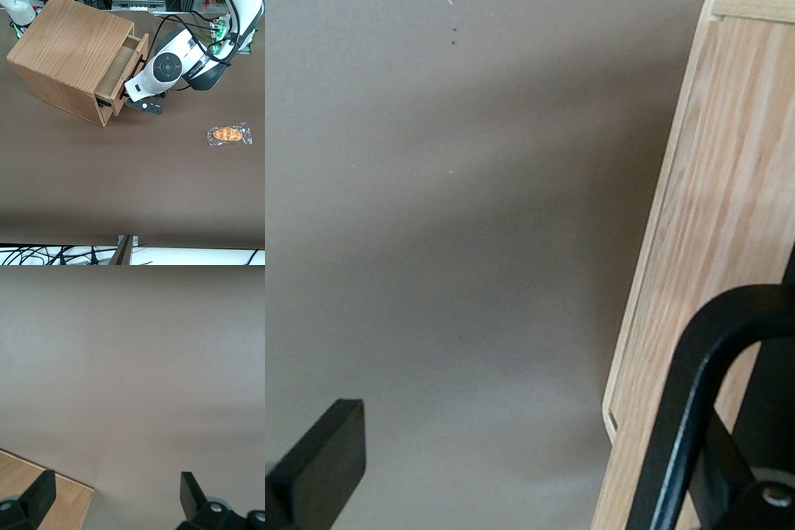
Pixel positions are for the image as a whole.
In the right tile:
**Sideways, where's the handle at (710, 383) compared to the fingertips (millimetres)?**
49 mm to the right

